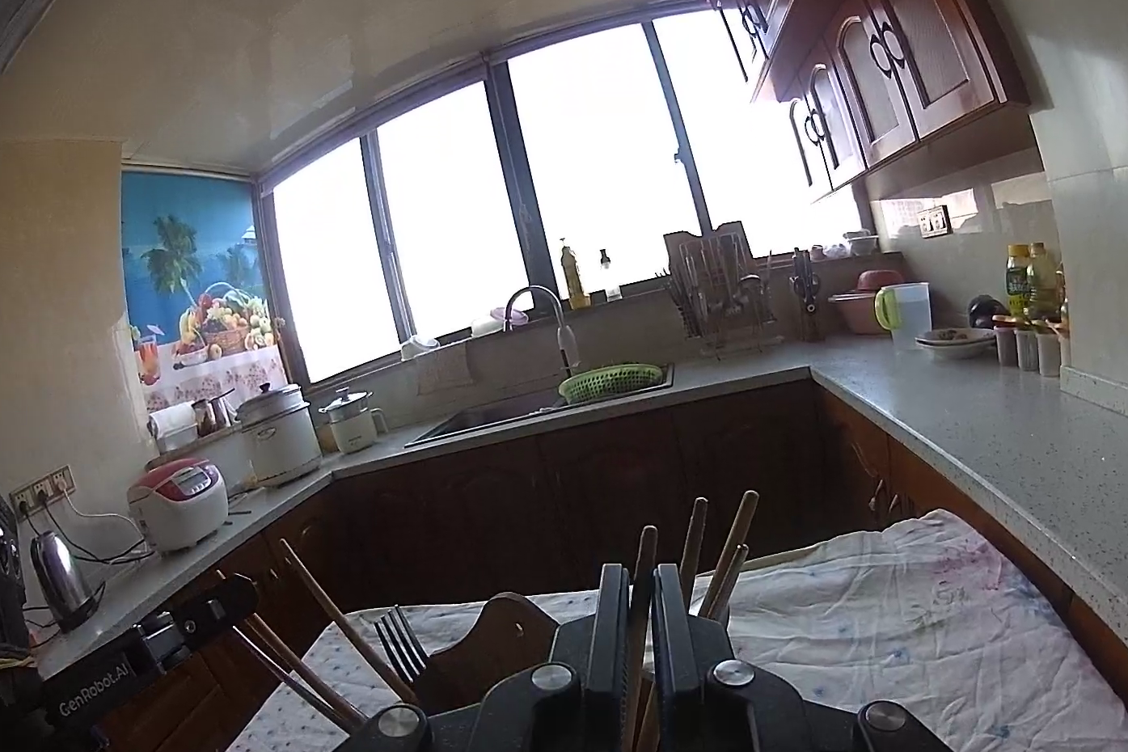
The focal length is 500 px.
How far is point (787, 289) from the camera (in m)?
1.442
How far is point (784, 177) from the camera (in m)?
1.623
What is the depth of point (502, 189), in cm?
174.0
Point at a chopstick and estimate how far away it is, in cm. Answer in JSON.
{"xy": [364, 648], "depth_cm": 20.4}
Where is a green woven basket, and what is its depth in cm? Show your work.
Location: (624, 378)
Opposite edges: (559, 393), (662, 370)
Size in pixels = √((662 − 559)² + (393 − 370)²) = 106 px
Actual size ≈ 29.3 cm
Depth = focal length × actual size / size in pixels = 500 × 29.3 / 106 = 138.2 cm
